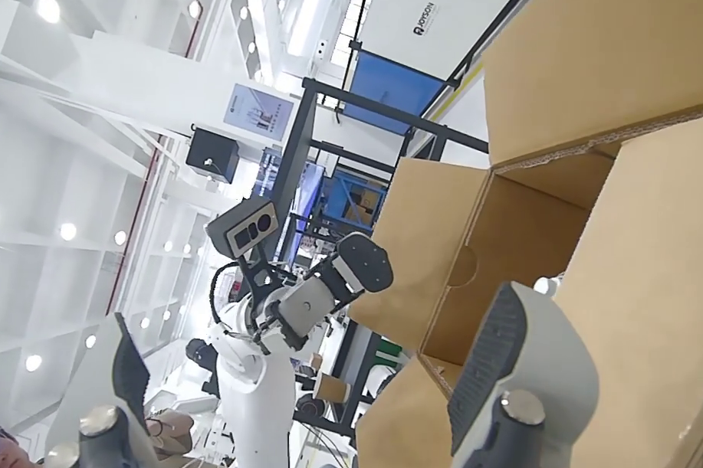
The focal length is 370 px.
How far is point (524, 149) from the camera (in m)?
0.323
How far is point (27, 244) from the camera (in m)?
3.555
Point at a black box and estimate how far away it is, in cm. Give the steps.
Pixel: (215, 153)
Edge pixels: (190, 146), (237, 163)
Size in the image = √((237 - 190)² + (163 - 146)²) = 50 px
Physical size ≈ 45.9 cm
Distance = focal length × physical size / size in the image = 370 × 45.9 / 50 = 339.7 cm
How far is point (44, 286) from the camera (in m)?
3.950
